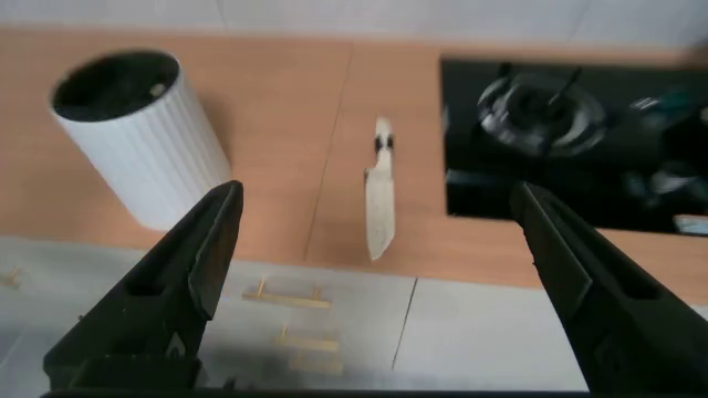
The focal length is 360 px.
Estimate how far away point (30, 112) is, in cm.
68.4
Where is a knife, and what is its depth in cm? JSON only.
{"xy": [381, 205], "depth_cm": 51.0}
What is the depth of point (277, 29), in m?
0.82
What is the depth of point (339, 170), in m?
0.57
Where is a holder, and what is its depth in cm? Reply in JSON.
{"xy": [138, 138], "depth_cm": 38.3}
